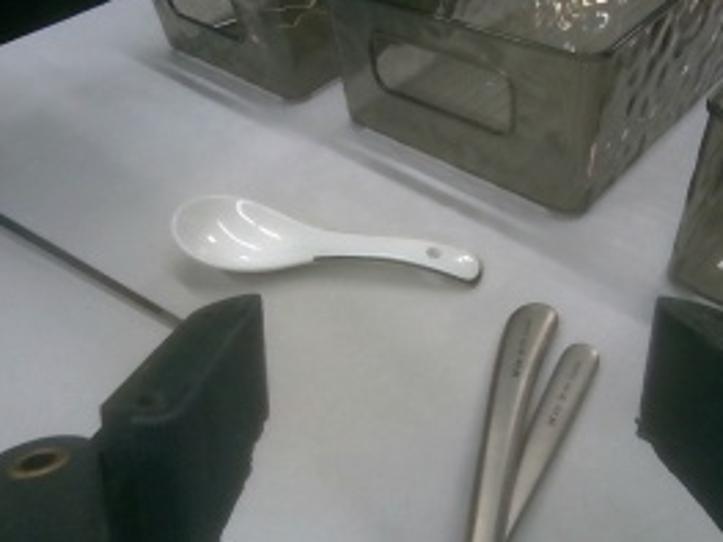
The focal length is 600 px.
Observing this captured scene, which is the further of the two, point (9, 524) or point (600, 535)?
point (600, 535)

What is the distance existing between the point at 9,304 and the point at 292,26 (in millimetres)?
203

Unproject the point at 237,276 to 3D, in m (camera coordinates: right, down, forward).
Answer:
(-0.054, 0.003, 0.271)

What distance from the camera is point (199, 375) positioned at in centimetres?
7.3

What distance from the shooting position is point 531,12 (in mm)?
403

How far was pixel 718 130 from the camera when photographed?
177 mm

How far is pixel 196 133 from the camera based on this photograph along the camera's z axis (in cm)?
36.1

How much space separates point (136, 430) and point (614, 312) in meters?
0.200

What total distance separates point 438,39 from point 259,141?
5.11 inches

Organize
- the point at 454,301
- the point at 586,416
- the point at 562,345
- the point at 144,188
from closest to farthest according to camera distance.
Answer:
the point at 586,416 → the point at 562,345 → the point at 454,301 → the point at 144,188

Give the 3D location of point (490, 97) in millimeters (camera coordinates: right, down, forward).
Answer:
(55, -73, 253)

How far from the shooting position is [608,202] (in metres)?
0.266

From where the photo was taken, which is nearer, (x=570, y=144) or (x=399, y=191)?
(x=570, y=144)

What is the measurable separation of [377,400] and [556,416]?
62 mm

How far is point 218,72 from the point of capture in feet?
1.347

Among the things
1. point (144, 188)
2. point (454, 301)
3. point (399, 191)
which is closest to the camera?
point (454, 301)

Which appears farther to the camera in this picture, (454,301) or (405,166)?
(405,166)

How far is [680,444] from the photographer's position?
0.289ft

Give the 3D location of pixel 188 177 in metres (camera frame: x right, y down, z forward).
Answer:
(-0.092, -0.050, 0.331)

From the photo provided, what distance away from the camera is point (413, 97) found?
29.1 centimetres

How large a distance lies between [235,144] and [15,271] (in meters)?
0.129

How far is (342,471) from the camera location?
0.196 m

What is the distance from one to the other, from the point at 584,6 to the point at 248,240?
289 mm
